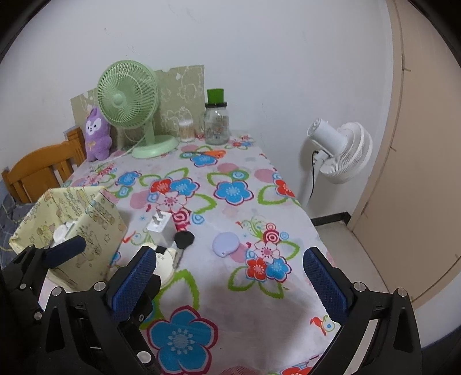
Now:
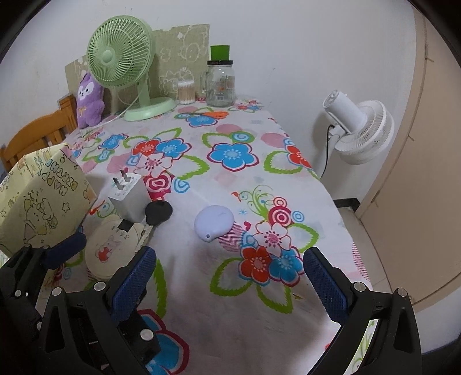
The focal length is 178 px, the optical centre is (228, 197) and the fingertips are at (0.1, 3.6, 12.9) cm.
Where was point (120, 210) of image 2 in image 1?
[155, 239]
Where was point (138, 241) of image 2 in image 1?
[173, 261]
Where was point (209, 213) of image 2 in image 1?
[221, 238]
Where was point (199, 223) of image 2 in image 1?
[215, 245]
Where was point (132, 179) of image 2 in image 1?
[164, 216]
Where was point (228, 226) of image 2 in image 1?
[236, 245]
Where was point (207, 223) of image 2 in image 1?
[221, 245]
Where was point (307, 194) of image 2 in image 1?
[291, 219]
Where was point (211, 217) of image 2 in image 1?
[223, 240]
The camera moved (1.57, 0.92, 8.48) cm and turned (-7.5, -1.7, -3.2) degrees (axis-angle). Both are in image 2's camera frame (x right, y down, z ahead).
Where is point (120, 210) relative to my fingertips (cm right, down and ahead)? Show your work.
Match in image 1: (155, 239)
Lens distortion: too large to triangulate
Depth ≈ 16.8 cm
Right of the camera ≈ -11.9 cm
Down from the camera ≈ 1.4 cm
Offset = (right, down, depth) - fingertips = (-11.9, 1.4, 16.8) - (0.1, 3.6, 12.9) = (-12.0, -2.2, 3.9) cm
Between the fingers? no
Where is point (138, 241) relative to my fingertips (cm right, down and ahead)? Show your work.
Match in image 1: (173, 261)
Lens distortion: too large to triangulate
Depth ≈ 15.9 cm
Right of the camera ≈ -9.1 cm
Down from the camera ≈ 4.4 cm
Offset = (right, down, depth) - fingertips = (-9.1, 4.4, 15.9) - (0.1, 3.6, 12.9) = (-9.2, 0.8, 3.0) cm
Between the fingers? no
